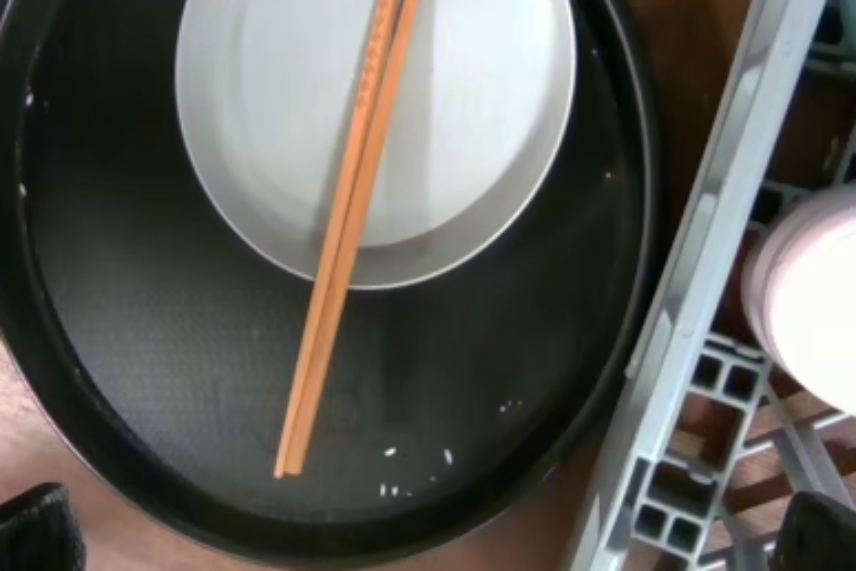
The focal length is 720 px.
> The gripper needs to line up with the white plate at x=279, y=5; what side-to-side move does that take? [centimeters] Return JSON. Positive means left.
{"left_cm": 6.7}
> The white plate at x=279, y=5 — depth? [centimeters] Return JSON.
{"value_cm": 33.7}
